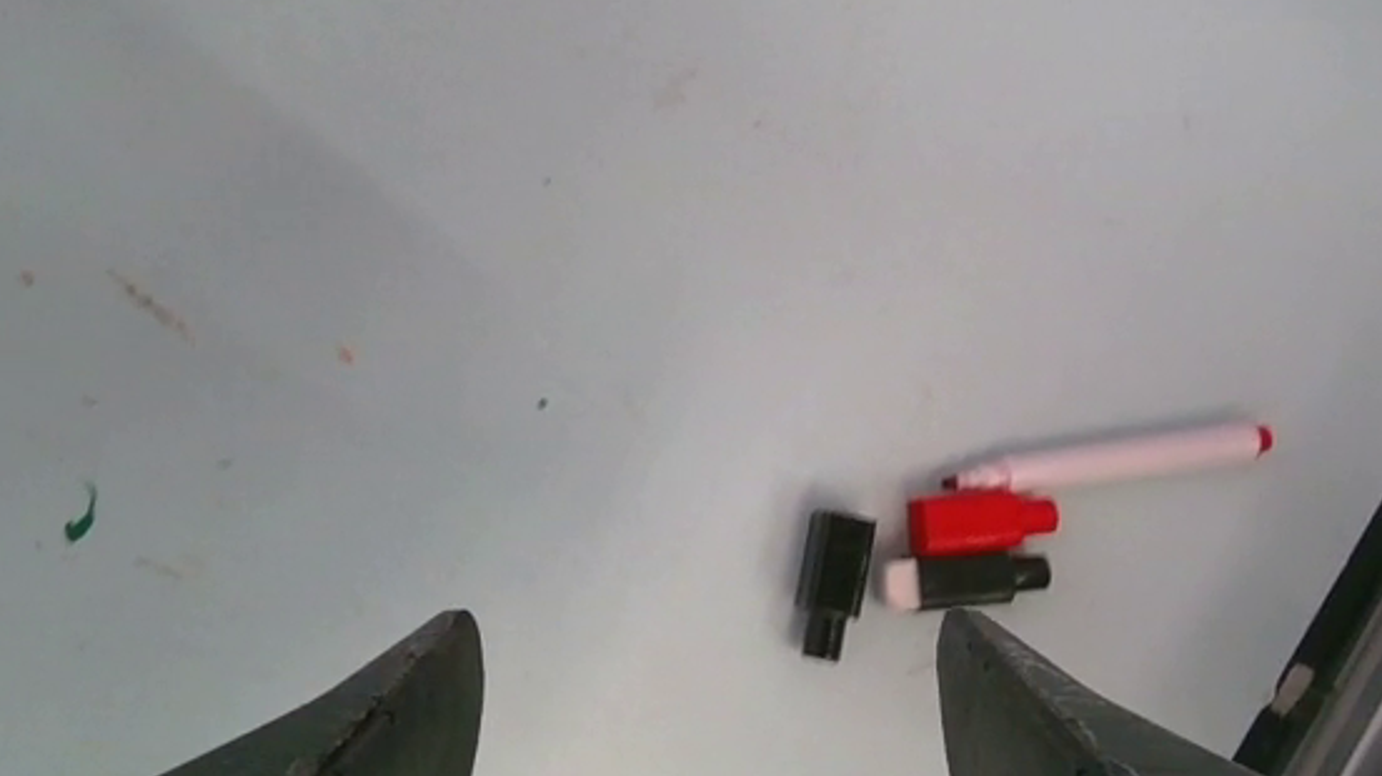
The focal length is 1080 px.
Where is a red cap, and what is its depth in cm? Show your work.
Location: (975, 519)
Endpoints: (910, 524), (1057, 524)
Size in pixels = 1057 - 910 = 147 px
True size ≈ 3.6 cm
Depth = focal length * true size / size in pixels = 1080 * 3.6 / 147 = 26.4 cm
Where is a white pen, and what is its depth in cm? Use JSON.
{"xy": [1107, 461], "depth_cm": 26.1}
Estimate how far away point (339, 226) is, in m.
0.234
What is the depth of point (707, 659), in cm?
24.4
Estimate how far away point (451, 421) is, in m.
0.236
